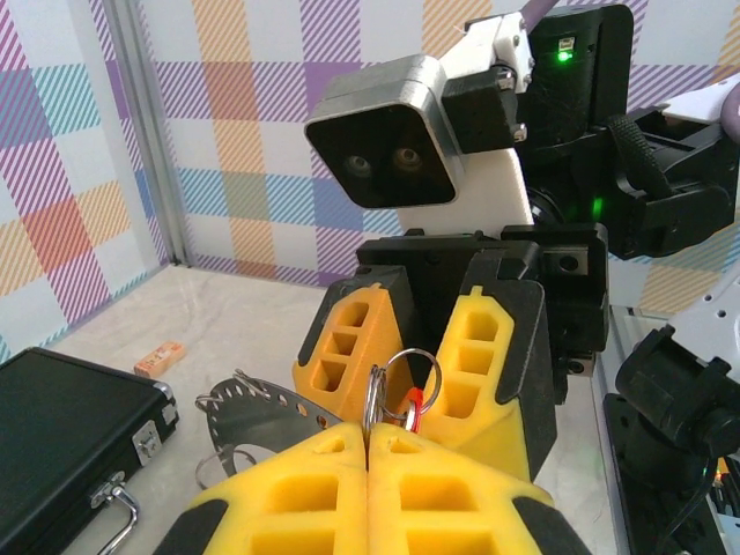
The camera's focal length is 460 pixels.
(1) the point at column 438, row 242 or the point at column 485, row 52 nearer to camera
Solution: point at column 485, row 52
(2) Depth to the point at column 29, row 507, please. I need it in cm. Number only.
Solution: 34.8
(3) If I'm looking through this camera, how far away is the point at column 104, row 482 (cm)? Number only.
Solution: 40.0
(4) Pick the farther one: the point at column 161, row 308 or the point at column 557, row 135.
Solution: point at column 161, row 308
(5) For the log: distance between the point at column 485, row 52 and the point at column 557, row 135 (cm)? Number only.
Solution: 8.4
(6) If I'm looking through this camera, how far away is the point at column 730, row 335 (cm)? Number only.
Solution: 33.5
